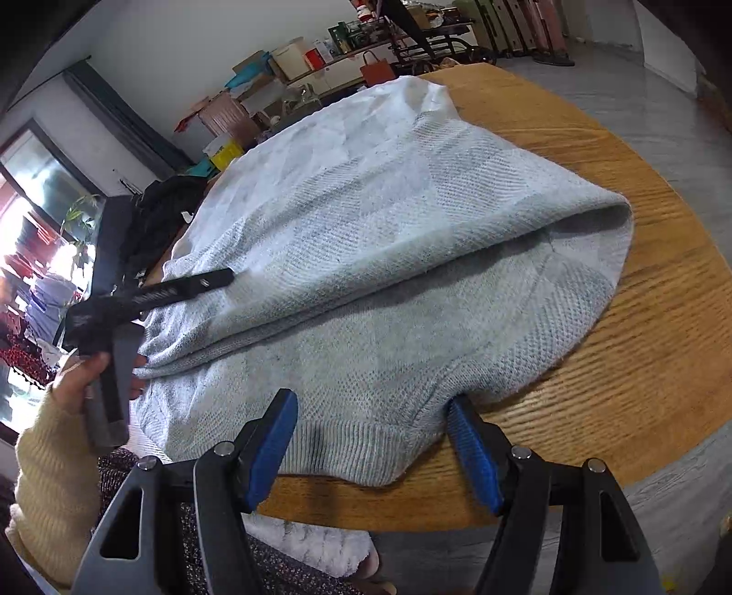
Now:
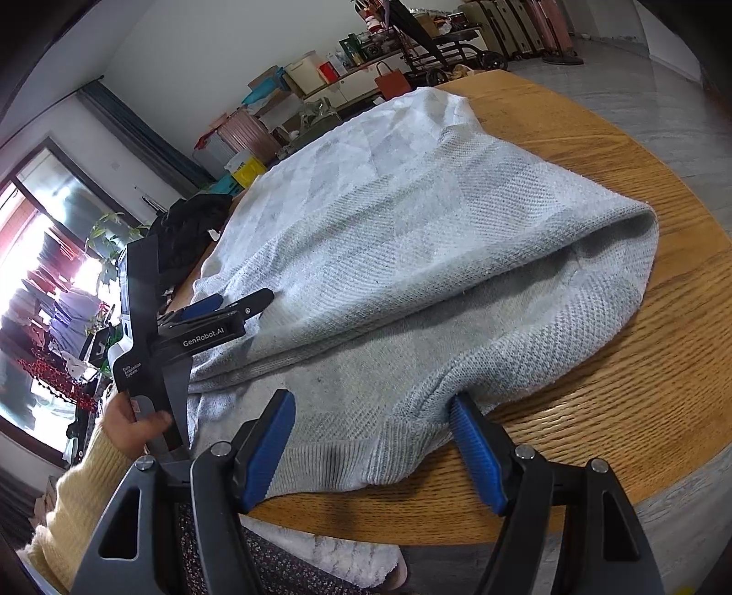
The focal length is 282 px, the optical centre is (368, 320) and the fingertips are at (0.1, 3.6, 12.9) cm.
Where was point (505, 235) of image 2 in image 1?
[471, 216]
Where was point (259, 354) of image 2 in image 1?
[220, 334]
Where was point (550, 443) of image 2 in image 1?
[513, 428]
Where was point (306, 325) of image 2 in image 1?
[266, 303]
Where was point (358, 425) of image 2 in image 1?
[315, 404]
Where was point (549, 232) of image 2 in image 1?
[517, 215]
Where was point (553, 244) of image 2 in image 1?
[521, 227]
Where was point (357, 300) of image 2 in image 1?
[317, 279]
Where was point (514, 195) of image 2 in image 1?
[484, 179]
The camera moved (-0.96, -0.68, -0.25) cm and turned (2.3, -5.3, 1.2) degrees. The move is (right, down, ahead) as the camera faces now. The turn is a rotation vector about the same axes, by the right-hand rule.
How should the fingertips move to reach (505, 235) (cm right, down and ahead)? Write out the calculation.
In image 1: (471, 216)
Lens distortion: large, but it mostly cancels out here
Without the rotation = (471, 216) rotated by (-2.3, 5.3, -1.2) degrees = (498, 222)
Parallax in y = 222 − 235 = -13 px
Pixels from centre = 222 − 320 = -98 px
Depth = (focal length × move down − pixels from centre × move ahead) / parallax = (282 × (-0.68) − (-98) × (-0.25)) / (-13) = (-191.76 − 24.5) / (-13) = -216.26 / (-13) = 16.6 cm
Right of the camera ≈ 9.2 cm
Down from the camera ≈ -5.7 cm
Offset = (right, down, depth) − fingertips = (9.2, -5.7, 16.6) − (0.1, 3.6, 12.9) = (9.1, -9.3, 3.7) cm
Between the fingers? no
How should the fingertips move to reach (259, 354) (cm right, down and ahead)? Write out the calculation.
In image 1: (220, 334)
Lens distortion: too large to triangulate
Estimated depth ≈ 22.0 cm
Right of the camera ≈ -9.0 cm
Down from the camera ≈ 2.9 cm
Offset = (right, down, depth) − fingertips = (-9.0, 2.9, 22.0) − (0.1, 3.6, 12.9) = (-9.1, -0.7, 9.1) cm
Between the fingers? no
